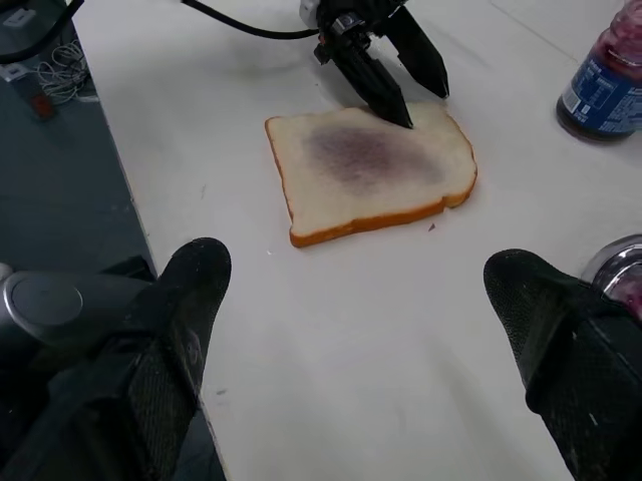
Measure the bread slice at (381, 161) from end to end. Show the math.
True size ≈ 13.3 cm
Opposite edges: (282, 183), (468, 142)
Apparent size = √((468 - 282)² + (183 - 142)²) = 190 px
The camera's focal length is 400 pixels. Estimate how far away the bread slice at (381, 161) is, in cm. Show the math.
Depth = focal length × true size / apparent size = 400 × 13.3 / 190 = 28.0 cm
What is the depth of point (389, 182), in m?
0.26
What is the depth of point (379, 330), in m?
0.22
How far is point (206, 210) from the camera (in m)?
0.26
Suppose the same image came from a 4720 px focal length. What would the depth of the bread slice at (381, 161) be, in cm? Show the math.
Depth = focal length × true size / apparent size = 4720 × 13.3 / 190 = 330.4 cm
